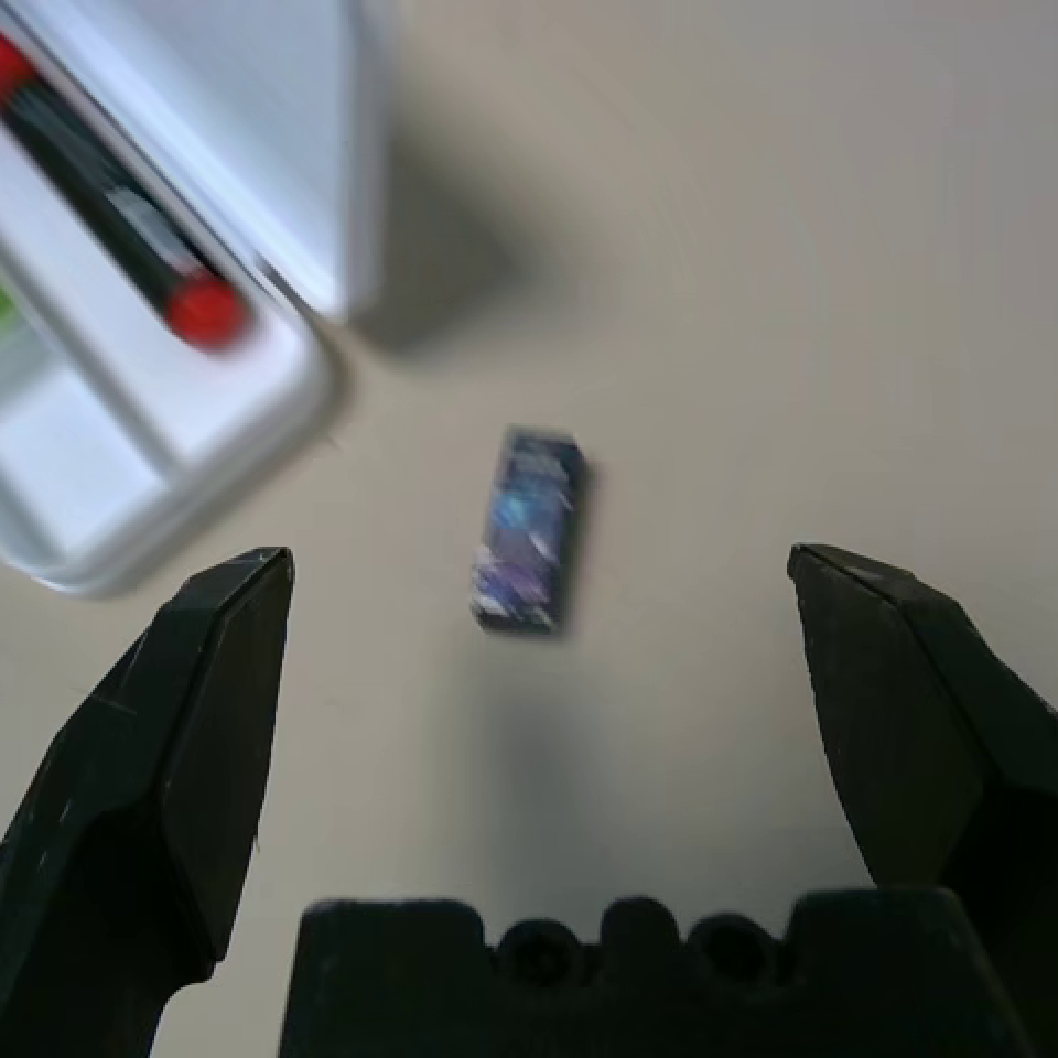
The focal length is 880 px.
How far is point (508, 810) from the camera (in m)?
0.181
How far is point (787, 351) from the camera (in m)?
0.204
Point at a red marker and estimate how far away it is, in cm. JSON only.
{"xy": [197, 303], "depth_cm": 20.0}
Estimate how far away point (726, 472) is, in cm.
19.7
